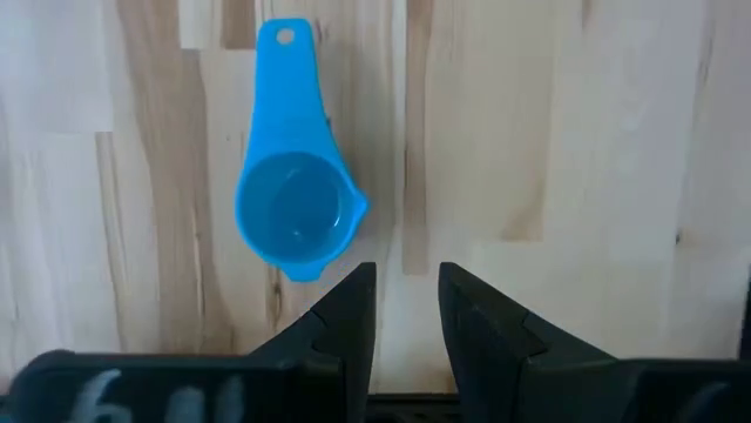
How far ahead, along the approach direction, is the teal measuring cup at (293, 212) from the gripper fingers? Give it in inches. 4.5 inches
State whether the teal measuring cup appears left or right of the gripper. left
